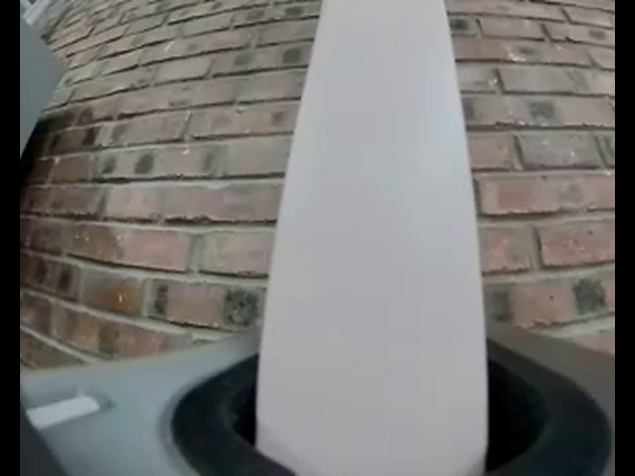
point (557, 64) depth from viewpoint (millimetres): 293
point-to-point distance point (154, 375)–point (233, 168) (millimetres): 329
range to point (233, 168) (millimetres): 366
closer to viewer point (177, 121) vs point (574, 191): point (574, 191)
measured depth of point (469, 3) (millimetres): 356
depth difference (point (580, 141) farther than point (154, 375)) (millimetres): 199
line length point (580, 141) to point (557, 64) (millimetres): 143
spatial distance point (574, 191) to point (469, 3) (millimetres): 378
